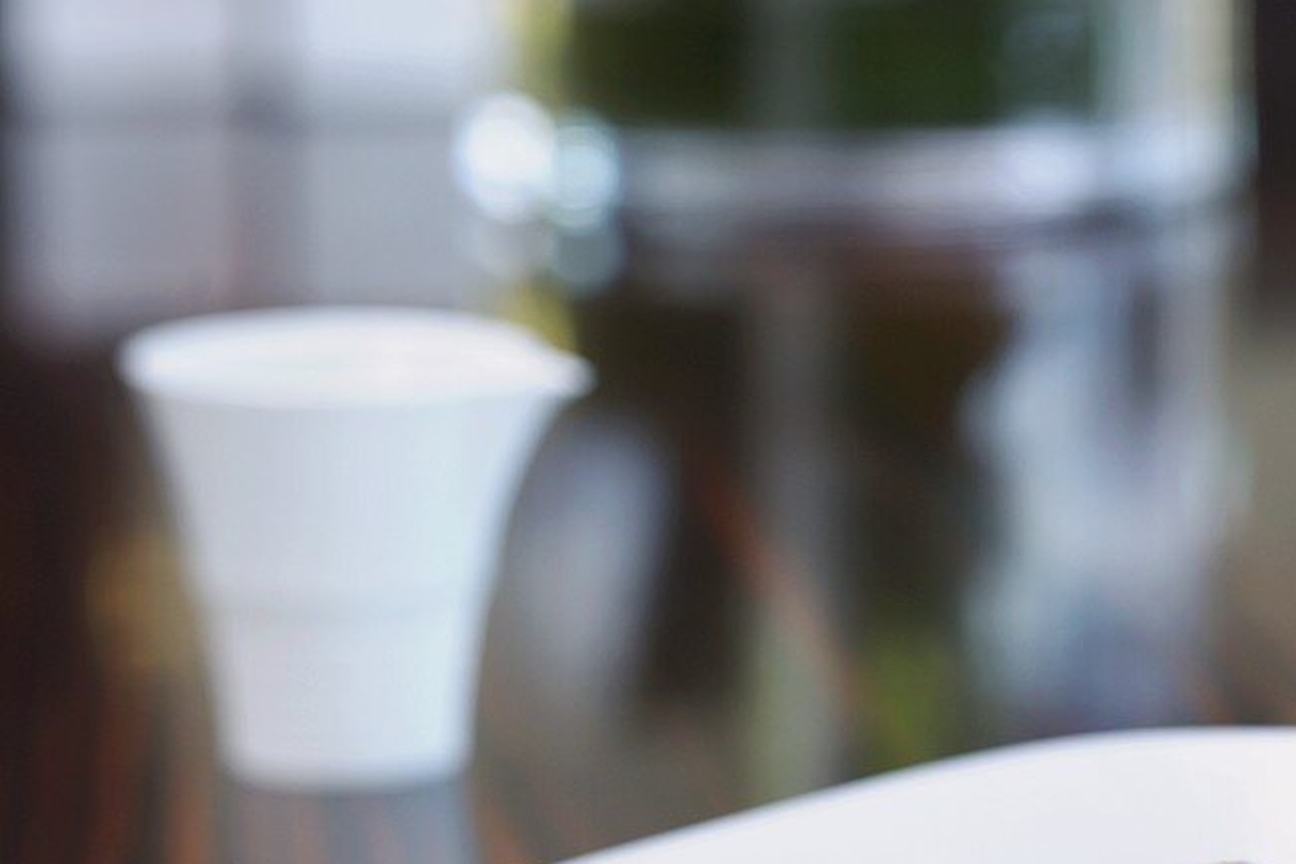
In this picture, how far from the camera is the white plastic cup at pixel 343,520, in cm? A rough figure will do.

82 cm.

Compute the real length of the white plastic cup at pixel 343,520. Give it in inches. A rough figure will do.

3 in, roughly.

